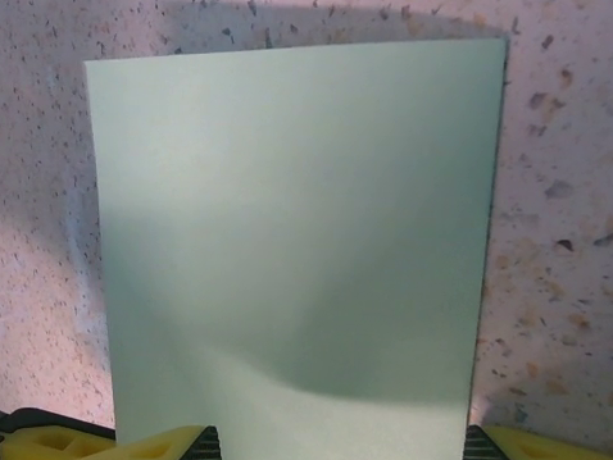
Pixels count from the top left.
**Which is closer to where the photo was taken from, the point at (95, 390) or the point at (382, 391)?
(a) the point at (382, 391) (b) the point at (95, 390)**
(a) the point at (382, 391)

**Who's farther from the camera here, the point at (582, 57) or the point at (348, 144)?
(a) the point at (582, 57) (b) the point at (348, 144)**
(b) the point at (348, 144)

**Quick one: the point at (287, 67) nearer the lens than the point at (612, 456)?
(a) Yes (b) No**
(b) No

